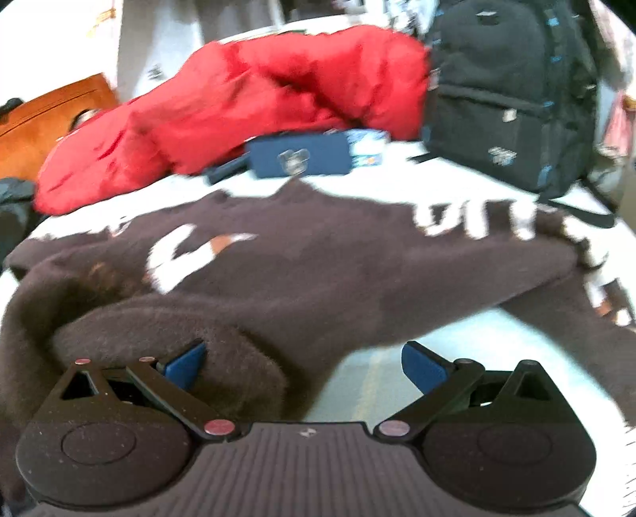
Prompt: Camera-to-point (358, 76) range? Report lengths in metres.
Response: 0.475

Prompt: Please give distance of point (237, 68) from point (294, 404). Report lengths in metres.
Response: 0.599

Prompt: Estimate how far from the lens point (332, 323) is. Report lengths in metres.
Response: 0.207

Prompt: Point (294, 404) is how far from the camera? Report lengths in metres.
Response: 0.171

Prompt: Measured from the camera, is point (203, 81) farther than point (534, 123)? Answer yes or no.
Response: yes

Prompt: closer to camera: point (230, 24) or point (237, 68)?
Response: point (237, 68)

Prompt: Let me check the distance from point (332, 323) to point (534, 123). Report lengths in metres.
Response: 0.432

